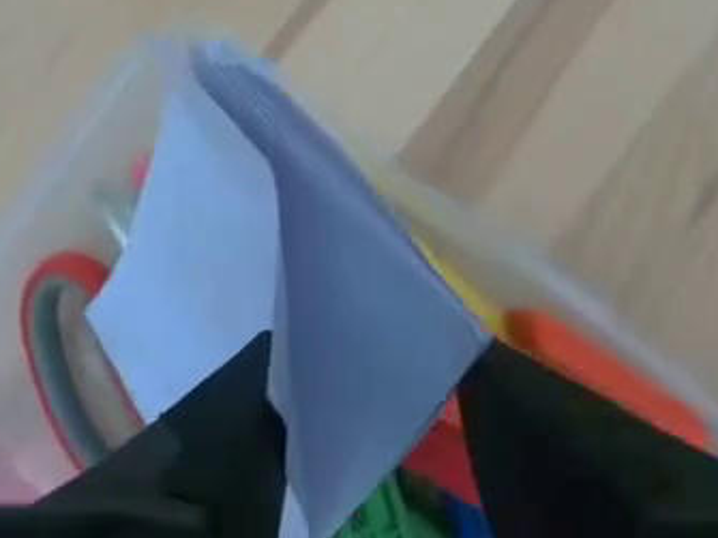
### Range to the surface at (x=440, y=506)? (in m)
Roughly 0.166 m from the viewpoint.

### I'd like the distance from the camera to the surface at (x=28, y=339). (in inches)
Depth: 7.3 in.

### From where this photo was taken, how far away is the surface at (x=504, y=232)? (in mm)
I'd estimate 185 mm.

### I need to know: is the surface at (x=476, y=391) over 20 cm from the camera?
no

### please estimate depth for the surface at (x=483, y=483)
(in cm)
Around 9.7 cm.

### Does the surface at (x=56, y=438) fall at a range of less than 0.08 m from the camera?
no

